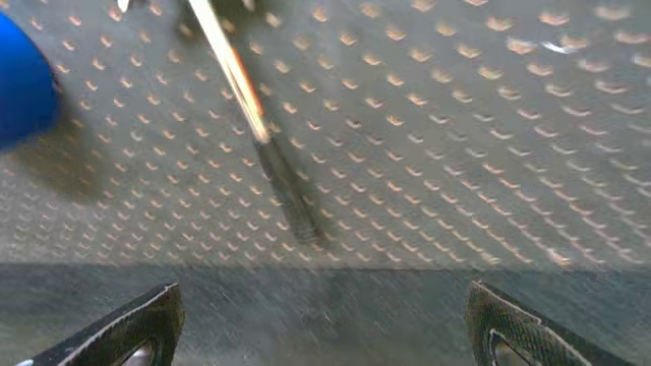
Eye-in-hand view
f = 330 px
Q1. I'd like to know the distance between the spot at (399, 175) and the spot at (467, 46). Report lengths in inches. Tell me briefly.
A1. The straight-line distance between the spot at (399, 175) and the spot at (467, 46) is 3.2 in.

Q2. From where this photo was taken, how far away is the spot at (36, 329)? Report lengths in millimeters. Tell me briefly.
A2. The estimated depth of the spot at (36, 329) from the camera is 330 mm.

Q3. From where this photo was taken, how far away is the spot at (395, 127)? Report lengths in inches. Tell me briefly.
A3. Measured from the camera, the spot at (395, 127) is 7.1 in away.

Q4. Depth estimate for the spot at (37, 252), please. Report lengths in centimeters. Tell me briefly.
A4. The spot at (37, 252) is at a depth of 38.6 cm.

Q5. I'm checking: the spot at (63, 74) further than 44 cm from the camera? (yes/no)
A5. no

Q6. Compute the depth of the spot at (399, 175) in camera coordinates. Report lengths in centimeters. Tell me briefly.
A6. The spot at (399, 175) lies at roughly 20.4 cm from the camera.

